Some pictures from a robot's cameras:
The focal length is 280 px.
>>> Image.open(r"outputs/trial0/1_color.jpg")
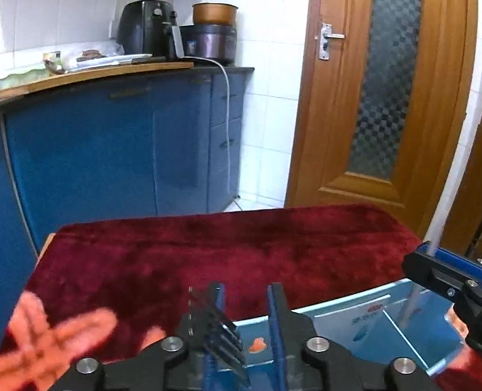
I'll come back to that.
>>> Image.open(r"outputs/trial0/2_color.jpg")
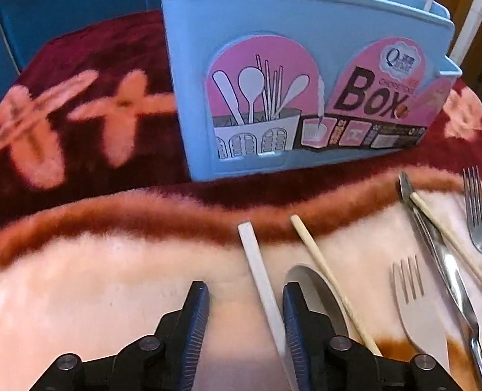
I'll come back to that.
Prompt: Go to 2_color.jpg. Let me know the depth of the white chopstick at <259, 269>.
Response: That's 128 mm.

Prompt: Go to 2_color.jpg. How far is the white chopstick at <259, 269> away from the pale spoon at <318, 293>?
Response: roughly 30 mm

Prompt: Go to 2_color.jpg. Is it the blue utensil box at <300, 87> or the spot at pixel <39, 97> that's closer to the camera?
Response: Closer: the blue utensil box at <300, 87>

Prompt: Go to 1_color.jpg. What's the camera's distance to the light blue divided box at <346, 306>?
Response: The light blue divided box at <346, 306> sits about 151 mm away.

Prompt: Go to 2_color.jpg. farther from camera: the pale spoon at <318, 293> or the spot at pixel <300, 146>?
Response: I'd go with the spot at pixel <300, 146>.

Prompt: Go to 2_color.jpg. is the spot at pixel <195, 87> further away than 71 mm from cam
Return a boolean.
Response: true

